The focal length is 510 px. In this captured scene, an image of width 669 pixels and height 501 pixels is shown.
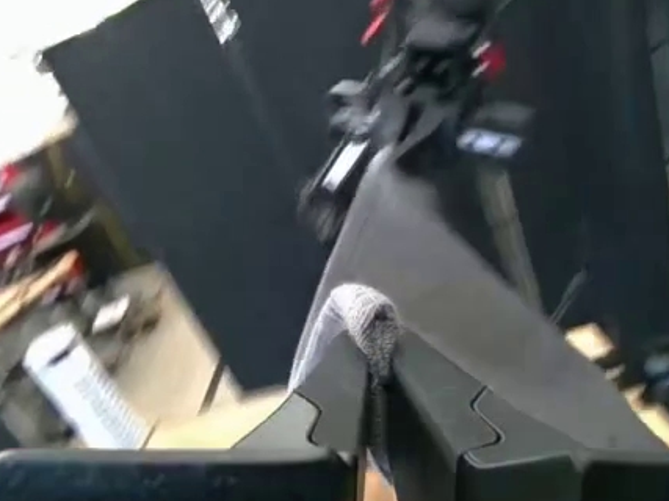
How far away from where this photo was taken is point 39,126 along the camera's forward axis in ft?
11.692

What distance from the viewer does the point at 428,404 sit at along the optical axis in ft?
0.232

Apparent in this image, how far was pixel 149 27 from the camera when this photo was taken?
1.277 metres

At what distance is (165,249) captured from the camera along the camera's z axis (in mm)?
1515

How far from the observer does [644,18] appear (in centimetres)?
113.5

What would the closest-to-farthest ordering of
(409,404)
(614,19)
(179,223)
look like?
(409,404) < (614,19) < (179,223)

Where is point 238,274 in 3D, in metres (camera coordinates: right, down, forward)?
(-0.283, 0.072, 1.506)

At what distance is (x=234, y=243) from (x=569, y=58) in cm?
99.1

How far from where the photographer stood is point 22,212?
3.703 m

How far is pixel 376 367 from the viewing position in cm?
8.8

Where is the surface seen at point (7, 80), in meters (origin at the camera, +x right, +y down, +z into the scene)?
(-2.233, -1.159, 3.446)

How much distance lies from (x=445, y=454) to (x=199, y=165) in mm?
1409

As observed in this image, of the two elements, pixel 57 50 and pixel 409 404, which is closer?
pixel 409 404

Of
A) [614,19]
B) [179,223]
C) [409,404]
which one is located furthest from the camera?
[179,223]

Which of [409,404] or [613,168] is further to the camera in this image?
[613,168]

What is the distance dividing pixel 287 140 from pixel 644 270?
1006 mm

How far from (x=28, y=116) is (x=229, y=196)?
2923 millimetres

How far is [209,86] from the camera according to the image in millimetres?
1312

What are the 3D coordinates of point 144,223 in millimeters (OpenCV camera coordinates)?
(-556, -80, 1488)

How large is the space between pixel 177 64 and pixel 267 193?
39.7cm

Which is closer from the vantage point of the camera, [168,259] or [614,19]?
[614,19]

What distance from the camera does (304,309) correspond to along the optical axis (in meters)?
1.504

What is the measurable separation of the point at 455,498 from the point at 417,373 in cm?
2.2
